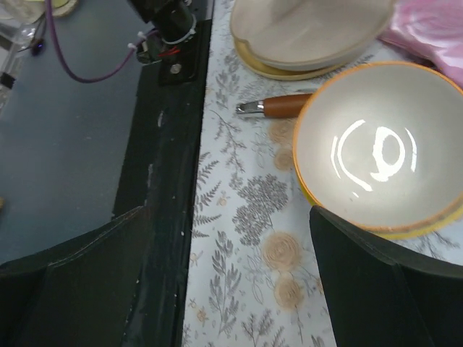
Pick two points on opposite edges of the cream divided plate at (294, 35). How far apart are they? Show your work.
Actual span ≈ 17.4 cm
Edge pixels: (232, 35), (377, 35)
Span in the image = 377 - 232 = 145 px
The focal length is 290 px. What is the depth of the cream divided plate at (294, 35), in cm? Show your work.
Depth = focal length * actual span / span in the image = 290 * 17.4 / 145 = 34.8 cm
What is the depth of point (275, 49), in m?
0.353
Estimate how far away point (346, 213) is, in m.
0.194
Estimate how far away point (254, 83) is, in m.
0.393
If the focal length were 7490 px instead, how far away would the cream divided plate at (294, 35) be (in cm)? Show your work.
Depth = focal length * actual span / span in the image = 7490 * 17.4 / 145 = 898.8 cm
